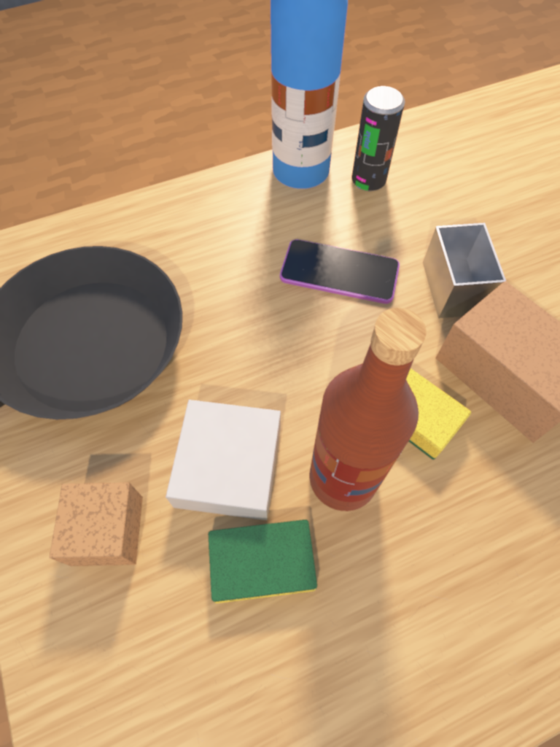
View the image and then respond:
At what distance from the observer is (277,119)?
694 millimetres

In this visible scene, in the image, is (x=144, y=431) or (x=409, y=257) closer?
(x=144, y=431)

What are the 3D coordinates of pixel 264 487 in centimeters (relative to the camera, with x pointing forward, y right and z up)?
(52.1, -1.6, -11.4)

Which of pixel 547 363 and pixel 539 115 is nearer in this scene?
pixel 547 363

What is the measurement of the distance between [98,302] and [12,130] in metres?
1.97

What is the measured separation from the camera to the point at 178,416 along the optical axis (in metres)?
0.61

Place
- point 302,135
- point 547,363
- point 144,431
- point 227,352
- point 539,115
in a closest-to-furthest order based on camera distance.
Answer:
point 547,363 → point 144,431 → point 227,352 → point 302,135 → point 539,115

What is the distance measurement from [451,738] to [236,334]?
1.541 ft

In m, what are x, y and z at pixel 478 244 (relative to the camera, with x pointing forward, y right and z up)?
(0.671, 0.256, 0.166)

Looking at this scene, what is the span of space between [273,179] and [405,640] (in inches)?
24.91

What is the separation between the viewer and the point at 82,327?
2.155 feet

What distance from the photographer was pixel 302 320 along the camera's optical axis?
26.28 inches

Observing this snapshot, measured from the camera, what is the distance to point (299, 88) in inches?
25.10

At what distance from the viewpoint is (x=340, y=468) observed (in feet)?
1.44

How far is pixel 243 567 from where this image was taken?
50.6 cm

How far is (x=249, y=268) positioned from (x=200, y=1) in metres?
2.61

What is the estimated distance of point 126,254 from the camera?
2.175 feet
